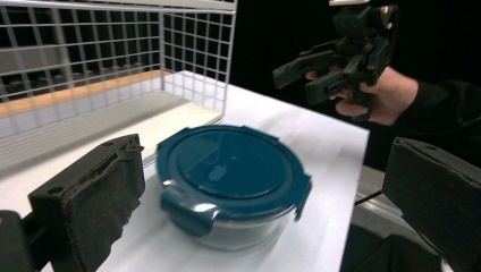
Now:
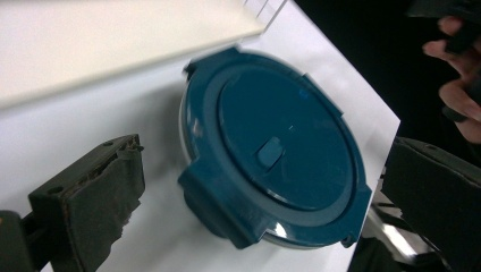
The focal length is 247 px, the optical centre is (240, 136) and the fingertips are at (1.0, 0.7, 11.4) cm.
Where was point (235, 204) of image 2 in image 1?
[193, 205]
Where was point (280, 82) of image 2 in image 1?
[223, 135]
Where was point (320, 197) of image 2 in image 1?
[262, 187]
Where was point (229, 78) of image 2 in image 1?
[185, 144]
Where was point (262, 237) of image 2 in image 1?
[216, 219]
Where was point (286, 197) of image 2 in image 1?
[233, 193]
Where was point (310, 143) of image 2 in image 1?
[250, 160]
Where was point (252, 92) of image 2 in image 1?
[201, 146]
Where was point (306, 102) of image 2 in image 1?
[246, 140]
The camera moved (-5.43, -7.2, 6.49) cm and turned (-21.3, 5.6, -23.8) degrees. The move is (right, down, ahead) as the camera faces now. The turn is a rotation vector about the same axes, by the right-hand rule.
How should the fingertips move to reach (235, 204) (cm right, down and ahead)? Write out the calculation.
Same point in image 1: (193, 205)
Lens distortion: small
Corrected for the turn = (193, 205) rotated by (21.3, -5.6, 23.8) degrees = (164, 84)
Shift in y = 84 - 204 = -120 px
Pixels from centre = 84 - 136 = -52 px
Depth = (focal length * move down - pixels from centre * move ahead) / shift = (247 * (-7.2) - (-52) * 6.49) / (-120) = (-1778.4 - (-337.48)) / (-120) = -1440.92 / (-120) = 12.0 cm
Right of the camera = (x - centre x) * depth / focal length = (235 - 240) * 12.0 / 247 = -0.2 cm
Down from the camera = (y - centre y) * depth / focal length = (204 - 136) * 12.0 / 247 = 3.3 cm
Offset = (right, down, depth) - fingertips = (-0.2, 3.3, 12.0) - (1.0, 0.7, 11.4) = (-1.2, 2.6, 0.6) cm
Between the fingers? no
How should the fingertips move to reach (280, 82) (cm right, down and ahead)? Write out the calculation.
Same point in image 1: (223, 135)
Lens distortion: small
Corrected for the turn = (223, 135) rotated by (21.3, -5.6, 23.8) degrees = (219, 28)
Shift in x = 219 - 280 = -61 px
Pixels from centre = 219 - 240 = -21 px
Depth = (focal length * move right - pixels from centre * move ahead) / shift = (247 * (-5.43) - (-21) * 6.49) / (-61) = (-1341.21 - (-136.29)) / (-61) = -1204.92 / (-61) = 19.8 cm
Right of the camera = (x - centre x) * depth / focal length = (280 - 240) * 19.8 / 247 = 3.2 cm
Down from the camera = (y - centre y) * depth / focal length = (82 - 136) * 19.8 / 247 = -4.3 cm
Offset = (right, down, depth) - fingertips = (3.2, -4.3, 19.8) - (1.0, 0.7, 11.4) = (2.2, -5.0, 8.4) cm
Between the fingers? no
